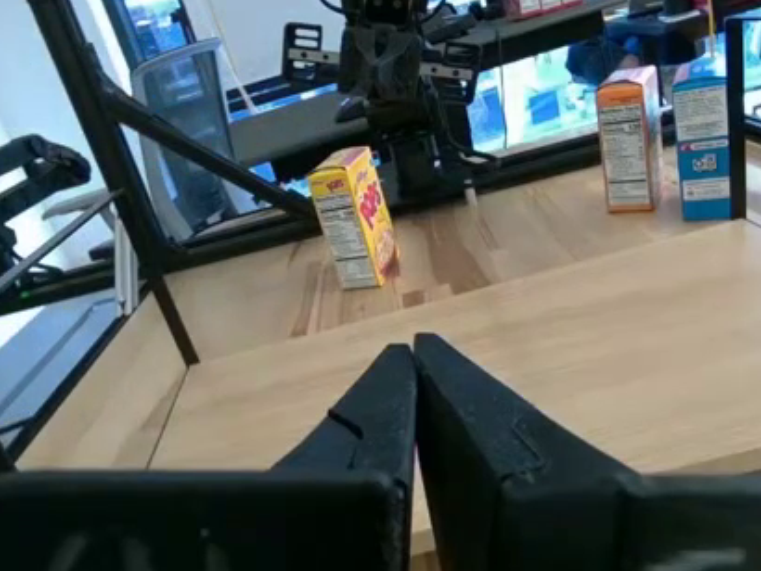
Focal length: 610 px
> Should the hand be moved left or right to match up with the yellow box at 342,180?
Left, judging by the image.
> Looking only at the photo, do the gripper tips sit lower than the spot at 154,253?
Yes.
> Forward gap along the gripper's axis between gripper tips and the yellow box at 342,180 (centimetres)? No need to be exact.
I'd say 44 centimetres.
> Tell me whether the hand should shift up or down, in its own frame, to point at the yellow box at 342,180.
The gripper should go down.
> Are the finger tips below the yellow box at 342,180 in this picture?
Yes.
